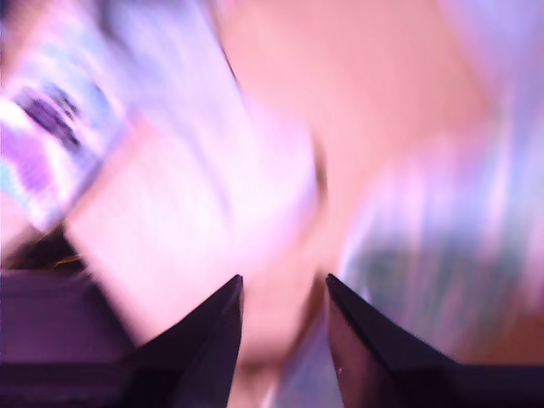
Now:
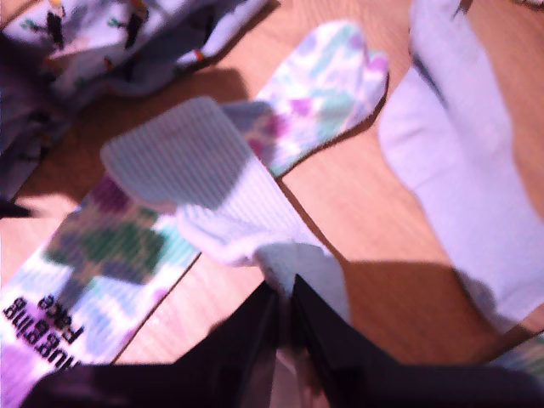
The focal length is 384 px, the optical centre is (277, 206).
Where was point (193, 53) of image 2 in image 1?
out of view
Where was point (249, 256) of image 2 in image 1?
moved
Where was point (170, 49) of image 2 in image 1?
out of view
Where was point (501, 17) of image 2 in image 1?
out of view
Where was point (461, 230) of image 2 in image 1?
[476, 23]
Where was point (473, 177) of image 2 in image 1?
out of view
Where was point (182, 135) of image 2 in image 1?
out of view
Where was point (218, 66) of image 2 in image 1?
out of view
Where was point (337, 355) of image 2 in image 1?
on the gripper
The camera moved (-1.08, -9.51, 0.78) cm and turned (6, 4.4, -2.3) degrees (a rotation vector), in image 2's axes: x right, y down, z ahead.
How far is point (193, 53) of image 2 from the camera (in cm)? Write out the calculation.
Same point in image 1: out of view, so can't triangulate
Depth by eye: about 25.0 cm
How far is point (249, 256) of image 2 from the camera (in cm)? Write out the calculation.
Same point in image 1: it moved, so can't triangulate
Depth by eye: about 11.8 cm
